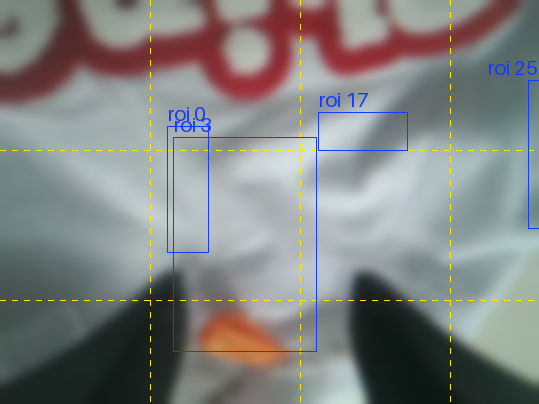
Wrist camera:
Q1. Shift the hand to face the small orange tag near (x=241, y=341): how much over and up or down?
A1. The move is 0.4 inches to the left and 1.9 inches down.

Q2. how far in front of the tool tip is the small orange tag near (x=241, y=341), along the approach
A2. The small orange tag near (x=241, y=341): 1.4 inches.

